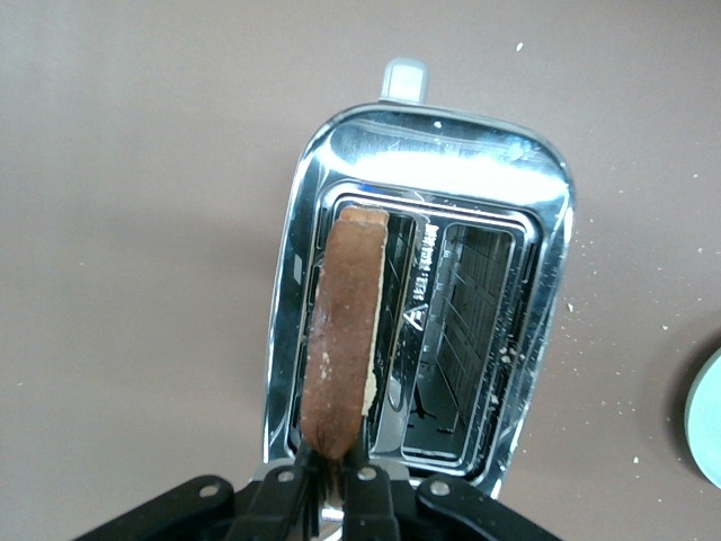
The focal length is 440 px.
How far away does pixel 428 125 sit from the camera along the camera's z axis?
0.216 m

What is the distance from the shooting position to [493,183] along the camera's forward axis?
0.723 feet

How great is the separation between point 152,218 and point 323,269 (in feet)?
1.120

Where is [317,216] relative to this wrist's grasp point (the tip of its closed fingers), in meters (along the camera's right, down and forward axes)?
(-0.014, -0.092, 0.061)

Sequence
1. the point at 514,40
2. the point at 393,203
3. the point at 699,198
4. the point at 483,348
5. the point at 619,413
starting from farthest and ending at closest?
the point at 619,413, the point at 699,198, the point at 514,40, the point at 483,348, the point at 393,203

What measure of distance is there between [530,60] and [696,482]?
46.4 cm

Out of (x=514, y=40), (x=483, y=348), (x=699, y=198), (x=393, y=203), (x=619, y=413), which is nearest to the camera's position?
(x=393, y=203)

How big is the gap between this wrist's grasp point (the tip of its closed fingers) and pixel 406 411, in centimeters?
9.2

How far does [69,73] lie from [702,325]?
0.636 meters

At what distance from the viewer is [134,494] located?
0.466 m

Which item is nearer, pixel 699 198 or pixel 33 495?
pixel 699 198

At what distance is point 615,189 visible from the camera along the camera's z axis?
401 millimetres

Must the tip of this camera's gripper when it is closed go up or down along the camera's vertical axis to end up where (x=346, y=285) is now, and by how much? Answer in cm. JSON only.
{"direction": "up", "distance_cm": 5.9}

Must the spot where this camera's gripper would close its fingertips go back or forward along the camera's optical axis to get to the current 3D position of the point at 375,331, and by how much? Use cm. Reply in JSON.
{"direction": "back", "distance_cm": 3.0}

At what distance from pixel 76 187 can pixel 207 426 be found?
264mm

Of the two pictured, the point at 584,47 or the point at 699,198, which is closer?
the point at 584,47

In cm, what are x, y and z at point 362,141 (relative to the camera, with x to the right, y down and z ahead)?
(-0.1, -6.7, 21.7)

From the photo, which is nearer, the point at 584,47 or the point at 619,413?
the point at 584,47

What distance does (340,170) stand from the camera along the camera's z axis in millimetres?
220

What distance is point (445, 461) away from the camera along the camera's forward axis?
258 millimetres

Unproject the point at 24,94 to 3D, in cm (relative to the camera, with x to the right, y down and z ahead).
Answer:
(-30.2, -16.1, 38.5)

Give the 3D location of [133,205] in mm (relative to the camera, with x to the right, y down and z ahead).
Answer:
(-215, -65, 404)

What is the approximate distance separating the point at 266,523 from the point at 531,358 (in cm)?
18.9

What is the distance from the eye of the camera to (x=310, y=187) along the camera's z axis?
0.728ft

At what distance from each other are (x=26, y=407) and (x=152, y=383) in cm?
13.6

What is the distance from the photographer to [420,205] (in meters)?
0.224

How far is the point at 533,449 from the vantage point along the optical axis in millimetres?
453
